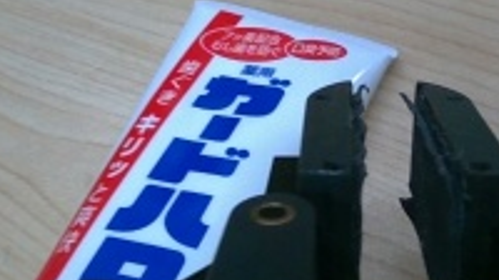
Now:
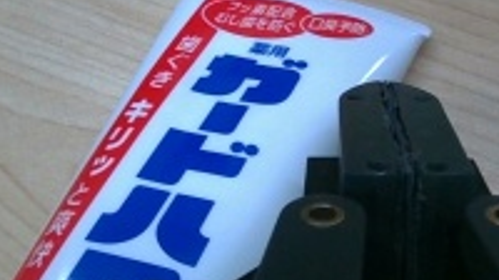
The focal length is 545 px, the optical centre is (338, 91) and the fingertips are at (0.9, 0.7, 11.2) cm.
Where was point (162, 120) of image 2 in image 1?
[168, 131]
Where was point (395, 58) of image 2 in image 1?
[366, 76]
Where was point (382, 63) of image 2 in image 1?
[355, 81]
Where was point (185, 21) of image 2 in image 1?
[186, 48]
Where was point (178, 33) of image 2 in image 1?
[180, 59]
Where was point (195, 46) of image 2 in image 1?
[195, 69]
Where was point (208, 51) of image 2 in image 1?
[206, 73]
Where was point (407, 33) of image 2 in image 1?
[377, 55]
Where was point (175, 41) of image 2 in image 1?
[178, 65]
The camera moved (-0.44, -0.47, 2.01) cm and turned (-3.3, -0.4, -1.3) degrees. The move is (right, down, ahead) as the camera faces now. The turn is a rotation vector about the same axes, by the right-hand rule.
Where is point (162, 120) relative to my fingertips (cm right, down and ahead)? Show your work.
Match in image 1: (168, 131)
Lens distortion: small
Corrected for the turn = (168, 131) rotated by (3.3, 0.4, 1.3) degrees = (172, 96)
Disparity in y = 96 − 120 = -24 px
Pixels from centre = 96 − 91 = 5 px
Depth = (focal length × move down − pixels from centre × move ahead) / disparity = (545 × (-0.47) − 5 × 2.01) / (-24) = (-256.15 − 10.05) / (-24) = -266.2 / (-24) = 11.1 cm
Right of the camera = (x − centre x) × depth / focal length = (162 − 338) × 11.1 / 545 = -3.6 cm
Down from the camera = (y − centre y) × depth / focal length = (120 − 91) × 11.1 / 545 = 0.6 cm
Offset = (right, down, depth) − fingertips = (-3.6, 0.6, 11.1) − (0.9, 0.7, 11.2) = (-4.5, -0.1, -0.1) cm
Between the fingers? maybe
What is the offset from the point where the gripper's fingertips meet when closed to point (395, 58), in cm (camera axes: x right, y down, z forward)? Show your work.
Match in image 1: (366, 76)
Lens distortion: small
Corrected for the turn = (366, 76) rotated by (3.3, 0.4, 1.3) degrees = (371, 45)
Disparity in x = 371 − 395 = -24 px
Pixels from centre = 371 − 338 = 33 px
Depth = (focal length × move right − pixels from centre × move ahead) / disparity = (545 × (-0.44) − 33 × 2.01) / (-24) = (-239.8 − 66.33) / (-24) = -306.13 / (-24) = 12.8 cm
Right of the camera = (x − centre x) × depth / focal length = (395 − 338) × 12.8 / 545 = 1.3 cm
Down from the camera = (y − centre y) × depth / focal length = (58 − 91) × 12.8 / 545 = -0.8 cm
Offset = (right, down, depth) − fingertips = (1.3, -0.8, 12.8) − (0.9, 0.7, 11.2) = (0.4, -1.5, 1.6) cm
Between the fingers? no
